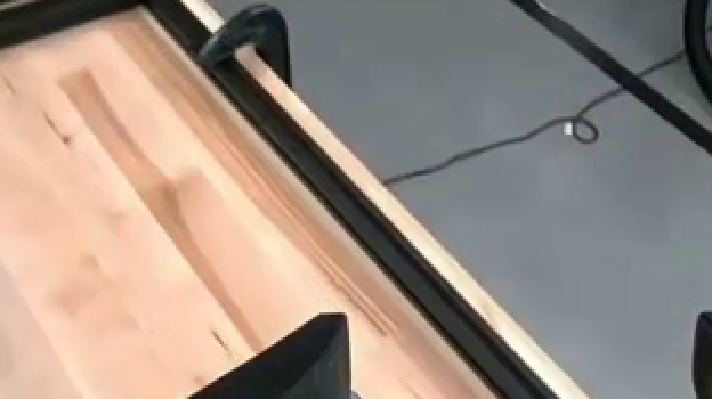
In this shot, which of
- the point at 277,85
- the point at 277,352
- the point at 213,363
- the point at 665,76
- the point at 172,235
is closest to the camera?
the point at 277,352

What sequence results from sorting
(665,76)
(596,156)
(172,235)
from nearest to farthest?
(172,235) → (596,156) → (665,76)

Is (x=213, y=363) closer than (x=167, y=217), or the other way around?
(x=213, y=363)

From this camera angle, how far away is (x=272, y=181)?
20.94 inches

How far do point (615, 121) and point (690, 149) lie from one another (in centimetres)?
20.2

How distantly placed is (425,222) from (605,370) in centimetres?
49.0

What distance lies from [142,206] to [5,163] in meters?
0.101

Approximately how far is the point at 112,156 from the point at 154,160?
0.028 m

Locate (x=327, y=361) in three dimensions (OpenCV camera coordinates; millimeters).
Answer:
(-3, 20, 91)

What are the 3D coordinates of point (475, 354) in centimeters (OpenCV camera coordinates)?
(7.2, 9.3, 43.6)

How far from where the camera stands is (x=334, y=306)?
46.5 centimetres

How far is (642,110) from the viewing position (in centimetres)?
186.0

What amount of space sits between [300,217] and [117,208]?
4.65 inches

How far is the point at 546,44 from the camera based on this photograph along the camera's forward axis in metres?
2.024

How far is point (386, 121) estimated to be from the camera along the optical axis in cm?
180.0

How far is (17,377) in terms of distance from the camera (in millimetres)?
433

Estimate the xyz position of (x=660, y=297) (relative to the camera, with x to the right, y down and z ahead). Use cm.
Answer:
(64.5, 20.8, 148.8)

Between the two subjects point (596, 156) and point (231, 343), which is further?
point (596, 156)

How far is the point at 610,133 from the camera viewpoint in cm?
180.4

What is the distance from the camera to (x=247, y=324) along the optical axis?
45.6cm

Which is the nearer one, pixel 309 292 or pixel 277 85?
pixel 309 292

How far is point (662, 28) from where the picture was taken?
6.872 ft

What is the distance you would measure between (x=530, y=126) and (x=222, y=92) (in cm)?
133.3
